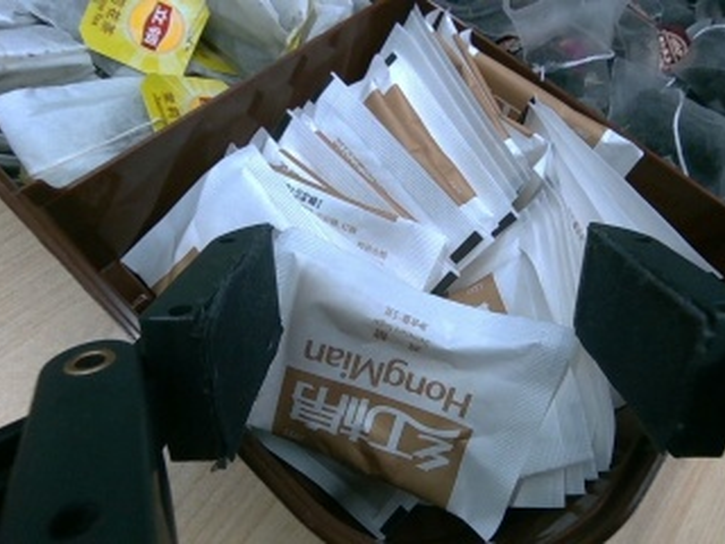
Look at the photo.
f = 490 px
- d(the spot at [433, 459], the top sachet at [413, 384]) (centimetres): 1.7
- the top sachet at [413, 384] distance to camera (centimetres): 10.5
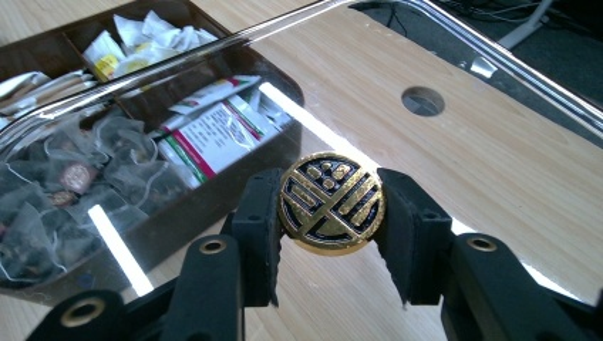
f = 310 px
- d(the spot at [350, 134], the spot at [37, 147]) (centimetres): 27.4
- the spot at [37, 147] distance to camera (centimetres): 24.2
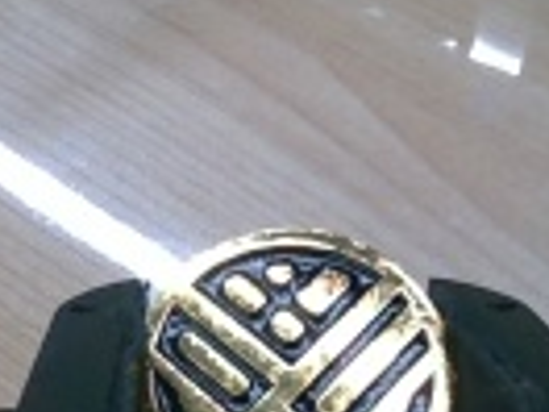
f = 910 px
- d(the round gold-and-black metal knob at [293, 409], the spot at [18, 43]) (centimetres): 13.8
- the round gold-and-black metal knob at [293, 409] distance to camera (centimetres): 8.2
